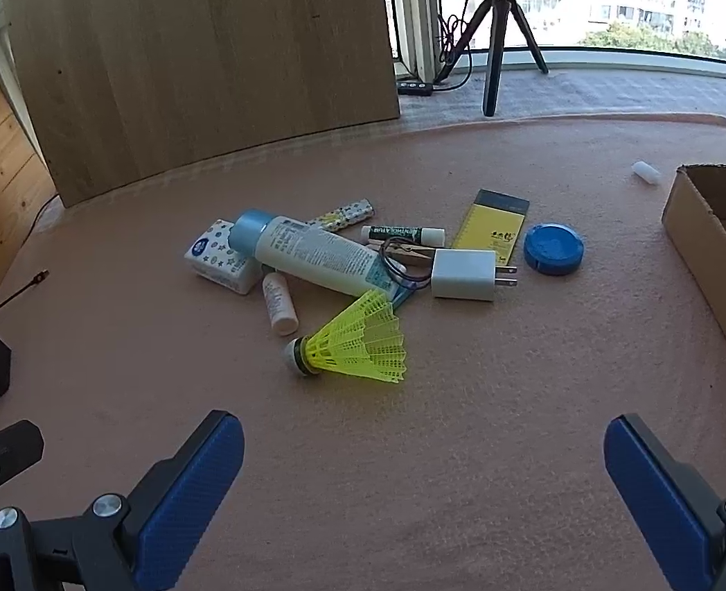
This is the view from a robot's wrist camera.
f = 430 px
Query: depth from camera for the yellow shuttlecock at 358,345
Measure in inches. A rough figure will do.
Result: The estimated depth of the yellow shuttlecock at 358,345 from the camera is 11 inches.
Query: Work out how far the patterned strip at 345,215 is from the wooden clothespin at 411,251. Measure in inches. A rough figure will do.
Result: The distance from the patterned strip at 345,215 to the wooden clothespin at 411,251 is 3 inches.
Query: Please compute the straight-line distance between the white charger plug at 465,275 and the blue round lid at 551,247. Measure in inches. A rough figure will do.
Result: The Euclidean distance from the white charger plug at 465,275 to the blue round lid at 551,247 measures 3 inches.
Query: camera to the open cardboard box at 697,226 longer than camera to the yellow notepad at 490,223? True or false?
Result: false
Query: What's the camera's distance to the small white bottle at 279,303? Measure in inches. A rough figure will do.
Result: The small white bottle at 279,303 lies at roughly 13 inches from the camera.
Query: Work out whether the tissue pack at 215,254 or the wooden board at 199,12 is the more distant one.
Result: Comparing the tissue pack at 215,254 with the wooden board at 199,12, the object at greater depth is the wooden board.
